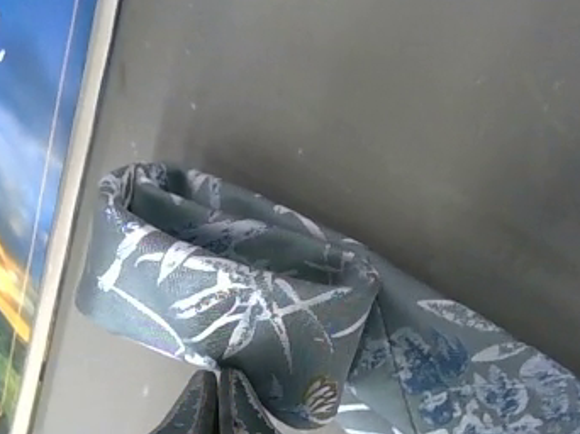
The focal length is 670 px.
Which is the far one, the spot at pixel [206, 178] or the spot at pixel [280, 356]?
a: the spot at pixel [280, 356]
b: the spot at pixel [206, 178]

b: the spot at pixel [206, 178]

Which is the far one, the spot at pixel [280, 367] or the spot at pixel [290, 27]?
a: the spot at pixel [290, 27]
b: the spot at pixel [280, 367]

a: the spot at pixel [290, 27]

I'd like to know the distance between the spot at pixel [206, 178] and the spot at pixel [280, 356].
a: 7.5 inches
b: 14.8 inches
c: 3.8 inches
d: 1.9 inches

d: 1.9 inches

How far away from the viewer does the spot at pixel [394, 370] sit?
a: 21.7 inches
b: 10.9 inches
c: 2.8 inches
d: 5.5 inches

d: 5.5 inches

